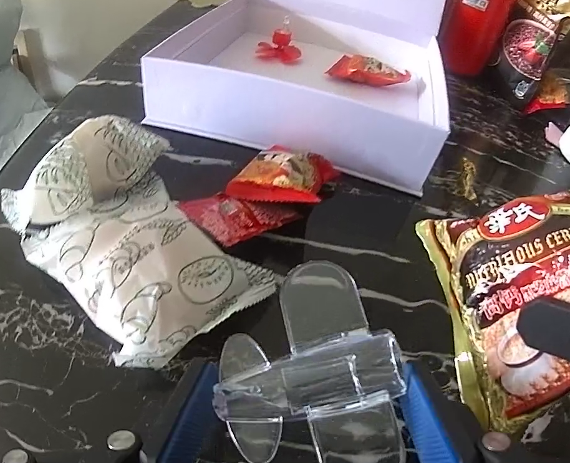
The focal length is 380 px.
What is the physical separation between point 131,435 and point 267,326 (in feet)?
0.396

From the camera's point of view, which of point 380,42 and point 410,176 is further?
point 380,42

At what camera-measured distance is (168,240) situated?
6.67 inches

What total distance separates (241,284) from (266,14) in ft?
1.183

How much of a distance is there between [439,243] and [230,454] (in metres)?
0.126

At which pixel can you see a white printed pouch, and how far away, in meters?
(123, 238), 0.163 meters

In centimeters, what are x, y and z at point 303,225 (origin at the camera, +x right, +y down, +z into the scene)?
(1.1, -0.4, 23.8)

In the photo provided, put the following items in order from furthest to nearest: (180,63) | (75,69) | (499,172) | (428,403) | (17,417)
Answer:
(75,69) → (499,172) → (180,63) → (17,417) → (428,403)

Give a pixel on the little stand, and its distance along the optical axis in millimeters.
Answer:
(316,394), 104 millimeters

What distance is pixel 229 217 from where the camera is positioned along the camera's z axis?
20.4 centimetres

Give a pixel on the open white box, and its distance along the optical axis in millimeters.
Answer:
[297, 113], 250 millimeters

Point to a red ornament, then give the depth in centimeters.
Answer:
(279, 45), 37.0 centimeters

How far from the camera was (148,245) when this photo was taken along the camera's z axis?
6.45 inches

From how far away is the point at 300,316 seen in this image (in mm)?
141

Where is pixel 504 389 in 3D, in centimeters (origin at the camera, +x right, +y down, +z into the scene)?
(7.1, 5.0, 10.1)

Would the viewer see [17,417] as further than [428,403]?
Yes

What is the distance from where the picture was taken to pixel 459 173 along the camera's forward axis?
11.77 inches

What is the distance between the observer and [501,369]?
0.340 feet

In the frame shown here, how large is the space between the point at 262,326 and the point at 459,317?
0.102m

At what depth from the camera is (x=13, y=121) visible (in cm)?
62.7

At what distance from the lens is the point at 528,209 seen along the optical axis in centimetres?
11.4

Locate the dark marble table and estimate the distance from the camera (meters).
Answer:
[10,362], 0.156 meters
